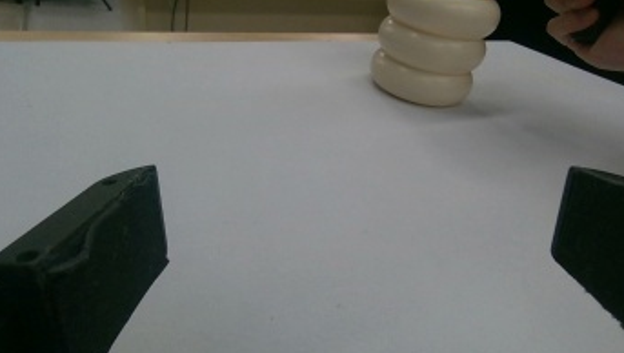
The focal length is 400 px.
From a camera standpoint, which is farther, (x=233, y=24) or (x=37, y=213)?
(x=233, y=24)

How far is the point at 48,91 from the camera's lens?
0.286 m

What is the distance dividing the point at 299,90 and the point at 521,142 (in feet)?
0.671

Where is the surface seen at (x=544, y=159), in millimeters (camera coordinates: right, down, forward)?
(195, -15, 327)

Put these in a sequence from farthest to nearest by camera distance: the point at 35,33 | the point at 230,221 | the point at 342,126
the point at 35,33 > the point at 342,126 > the point at 230,221

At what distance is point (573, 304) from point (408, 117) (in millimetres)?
202

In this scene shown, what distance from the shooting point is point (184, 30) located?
60.25 inches

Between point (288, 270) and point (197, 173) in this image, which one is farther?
point (197, 173)

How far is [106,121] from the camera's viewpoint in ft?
0.870

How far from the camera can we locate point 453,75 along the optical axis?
1.181 ft

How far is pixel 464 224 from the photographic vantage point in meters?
0.234

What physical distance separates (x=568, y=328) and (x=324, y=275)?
11.6 cm

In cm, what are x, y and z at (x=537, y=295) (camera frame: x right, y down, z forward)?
(11.3, 5.9, 19.5)

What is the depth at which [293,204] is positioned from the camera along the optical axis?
0.739 feet

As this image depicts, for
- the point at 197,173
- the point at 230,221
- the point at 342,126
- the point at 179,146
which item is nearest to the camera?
the point at 230,221

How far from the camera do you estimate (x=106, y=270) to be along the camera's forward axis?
6.8cm

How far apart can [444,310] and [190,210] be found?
13.5 centimetres

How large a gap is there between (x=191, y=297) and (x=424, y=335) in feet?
0.325

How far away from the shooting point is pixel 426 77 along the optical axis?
1.179ft

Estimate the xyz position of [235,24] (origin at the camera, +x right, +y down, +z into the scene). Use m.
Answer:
(-0.312, -0.621, 1.608)

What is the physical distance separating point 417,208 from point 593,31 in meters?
0.226

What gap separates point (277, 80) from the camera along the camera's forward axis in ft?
1.224
